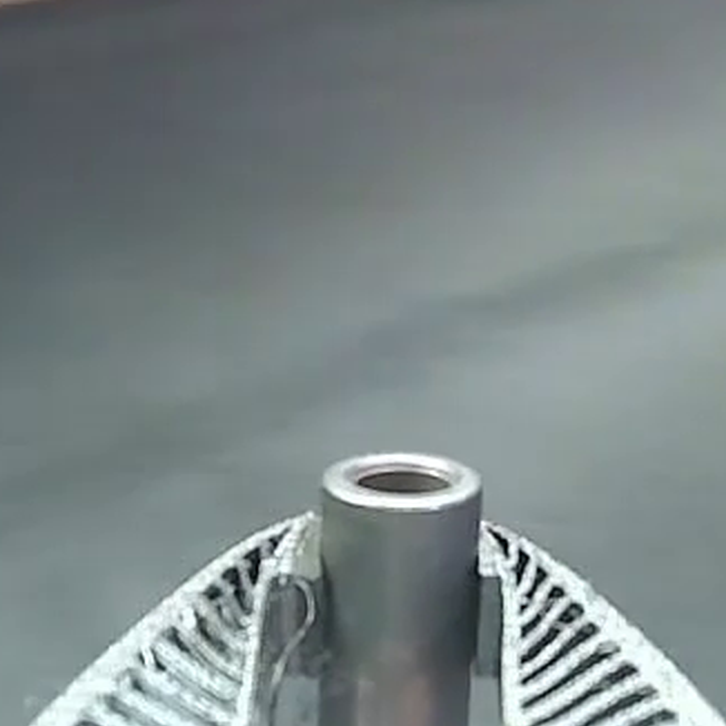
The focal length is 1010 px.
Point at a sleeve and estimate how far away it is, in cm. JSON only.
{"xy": [397, 631], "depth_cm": 11.6}
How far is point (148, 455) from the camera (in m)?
0.235
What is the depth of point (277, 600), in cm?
11.0
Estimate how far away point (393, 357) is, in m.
0.259
